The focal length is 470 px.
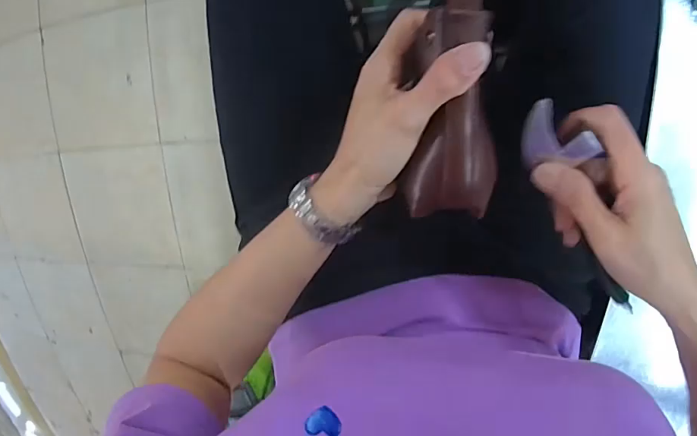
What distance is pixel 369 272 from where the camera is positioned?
44.7cm

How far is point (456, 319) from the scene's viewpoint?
0.333 m

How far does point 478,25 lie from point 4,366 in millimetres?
2519

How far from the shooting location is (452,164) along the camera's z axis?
10.39 inches

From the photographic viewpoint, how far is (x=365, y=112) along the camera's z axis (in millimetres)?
285

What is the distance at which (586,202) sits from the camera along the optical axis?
246mm

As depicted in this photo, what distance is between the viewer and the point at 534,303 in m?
0.364

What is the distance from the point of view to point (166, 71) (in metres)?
1.117

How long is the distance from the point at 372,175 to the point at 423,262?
179 mm

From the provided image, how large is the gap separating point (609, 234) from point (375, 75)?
17.2 cm

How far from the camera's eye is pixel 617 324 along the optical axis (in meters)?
0.433

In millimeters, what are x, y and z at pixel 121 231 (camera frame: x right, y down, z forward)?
(-732, 36, 1375)

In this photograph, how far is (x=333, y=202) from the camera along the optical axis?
0.294m

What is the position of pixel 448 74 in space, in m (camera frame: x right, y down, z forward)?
(0.053, -0.078, 0.240)

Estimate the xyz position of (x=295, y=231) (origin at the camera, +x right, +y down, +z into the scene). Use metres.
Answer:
(-0.037, 0.009, 0.326)
